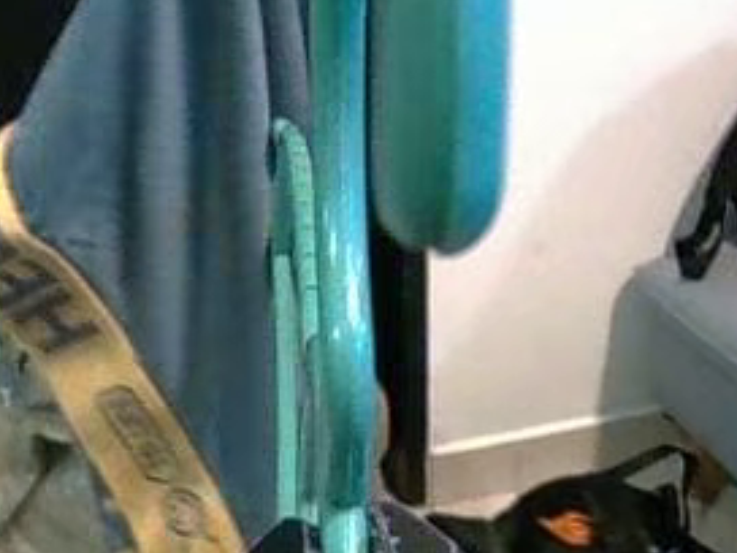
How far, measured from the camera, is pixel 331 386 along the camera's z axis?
9.7 cm

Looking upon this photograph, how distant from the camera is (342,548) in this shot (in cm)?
8.9

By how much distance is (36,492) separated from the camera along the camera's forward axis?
1062 millimetres

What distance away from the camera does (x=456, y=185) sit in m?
0.07

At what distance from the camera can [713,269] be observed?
1.36 metres
